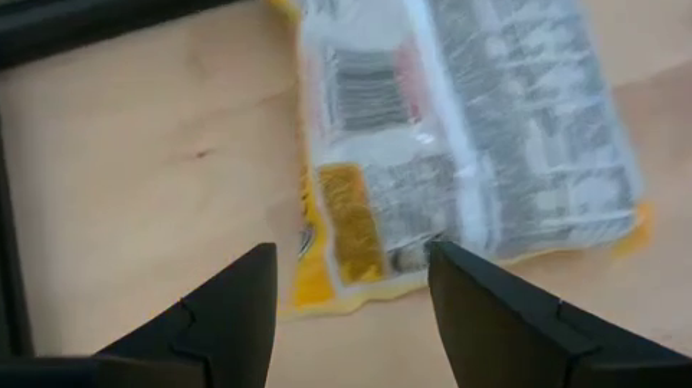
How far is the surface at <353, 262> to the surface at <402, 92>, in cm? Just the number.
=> 5.4
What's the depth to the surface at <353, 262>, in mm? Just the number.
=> 139
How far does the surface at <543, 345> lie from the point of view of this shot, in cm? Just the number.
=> 6.6
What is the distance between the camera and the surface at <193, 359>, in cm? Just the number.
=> 5.6
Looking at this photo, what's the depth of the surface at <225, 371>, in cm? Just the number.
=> 6.4
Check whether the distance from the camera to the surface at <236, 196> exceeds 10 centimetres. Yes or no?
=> yes
